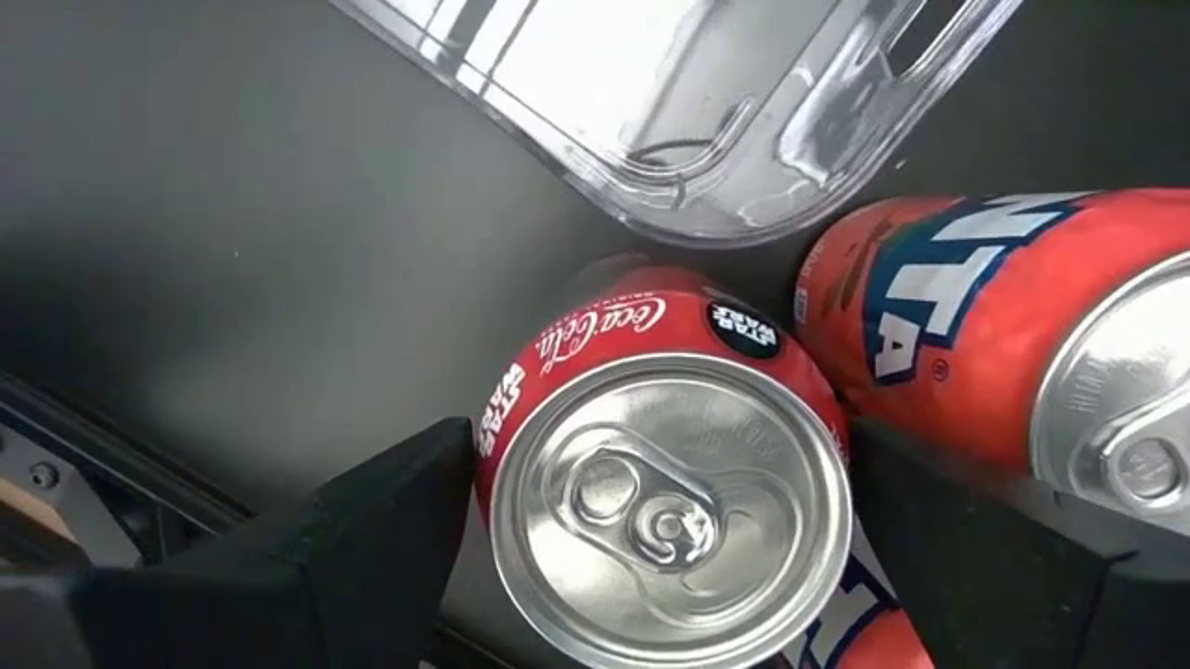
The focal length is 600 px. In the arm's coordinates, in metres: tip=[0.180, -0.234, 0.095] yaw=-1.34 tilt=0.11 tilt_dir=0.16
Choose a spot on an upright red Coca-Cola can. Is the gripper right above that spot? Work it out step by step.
Upright red Coca-Cola can: at (661, 491)
Going straight down, the gripper lands at: (655, 444)
Error right in the image ≈ -0.001 m
Error up in the image ≈ 0.000 m
Image right, in the arm's axes = (cos(yaw), sin(yaw)) = (cos(-1.34), sin(-1.34)) = (0.229, -0.973)
Image up, in the arm's axes = (-sin(yaw), cos(yaw)) = (0.973, 0.229)
Move = error right * image right + error up * image up = -0.001 * (0.229, -0.973) + 0.000 * (0.973, 0.229) = (0.000, 0.001) m
New position = tip + move = (0.180, -0.234) + (0.000, 0.001) = (0.180, -0.233) m
Length of the move = sqrt(0.000^2 + 0.001^2) = 0.001 m
Lined up (within 0.02 m)? 0.001 < 0.02, so yes
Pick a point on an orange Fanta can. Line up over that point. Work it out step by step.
Orange Fanta can: at (1004, 354)
Going straight down, the gripper lands at: (655, 444)
Error right in the image ≈ 0.052 m
Error up in the image ≈ 0.021 m
Image right, in the arm's axes = (cos(yaw), sin(yaw)) = (cos(-1.34), sin(-1.34)) = (0.229, -0.973)
Image up, in the arm's axes = (-sin(yaw), cos(yaw)) = (0.973, 0.229)
Move = error right * image right + error up * image up = 0.052 * (0.229, -0.973) + 0.021 * (0.973, 0.229) = (0.032, -0.046) m
New position = tip + move = (0.180, -0.234) + (0.032, -0.046) = (0.212, -0.280) m
Length of the move = sqrt(0.032^2 + (-0.046)^2) = 0.056 m
Lined up before the move (within 0.02 m)? 0.056 >= 0.02, so no
